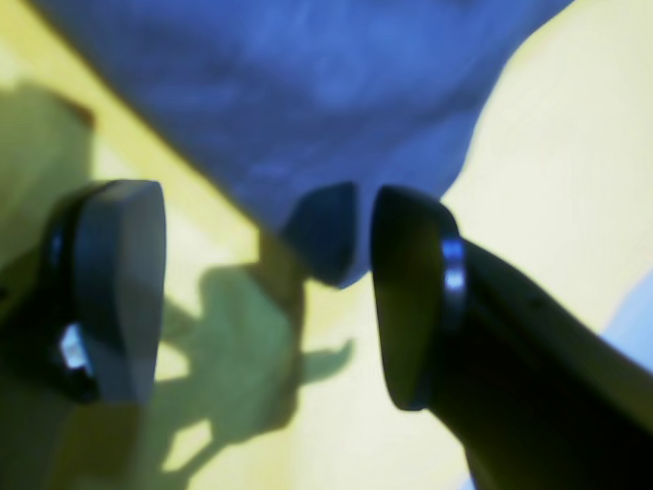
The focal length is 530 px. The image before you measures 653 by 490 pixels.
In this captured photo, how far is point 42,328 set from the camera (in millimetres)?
76

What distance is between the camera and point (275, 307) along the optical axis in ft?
0.498

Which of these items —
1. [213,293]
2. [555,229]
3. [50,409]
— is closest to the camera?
[50,409]

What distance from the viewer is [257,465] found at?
179 mm

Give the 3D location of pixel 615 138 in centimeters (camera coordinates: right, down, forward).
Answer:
(11.8, -4.4, 23.3)

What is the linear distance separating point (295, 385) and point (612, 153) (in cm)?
16.7

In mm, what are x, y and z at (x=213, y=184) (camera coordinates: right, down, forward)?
(-27, -14, 123)

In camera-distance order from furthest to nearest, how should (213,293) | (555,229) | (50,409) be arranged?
(555,229) > (213,293) > (50,409)

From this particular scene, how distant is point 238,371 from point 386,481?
0.121m

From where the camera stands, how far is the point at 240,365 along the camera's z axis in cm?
15.4

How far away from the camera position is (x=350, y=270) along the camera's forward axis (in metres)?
0.164

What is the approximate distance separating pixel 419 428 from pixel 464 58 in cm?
15.7

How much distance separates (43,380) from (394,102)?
0.355 ft

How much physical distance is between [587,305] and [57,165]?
272 mm

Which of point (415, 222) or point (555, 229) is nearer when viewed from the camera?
point (415, 222)

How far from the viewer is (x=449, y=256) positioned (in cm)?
8.6

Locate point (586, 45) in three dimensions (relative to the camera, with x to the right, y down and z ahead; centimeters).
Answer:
(8.7, -6.8, 19.1)

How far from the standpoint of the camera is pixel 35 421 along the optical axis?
75mm

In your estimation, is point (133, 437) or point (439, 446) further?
point (439, 446)

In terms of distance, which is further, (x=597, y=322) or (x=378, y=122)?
(x=597, y=322)

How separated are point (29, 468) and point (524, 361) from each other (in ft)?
0.236

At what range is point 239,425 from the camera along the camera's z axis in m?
0.164

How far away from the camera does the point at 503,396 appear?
0.254ft
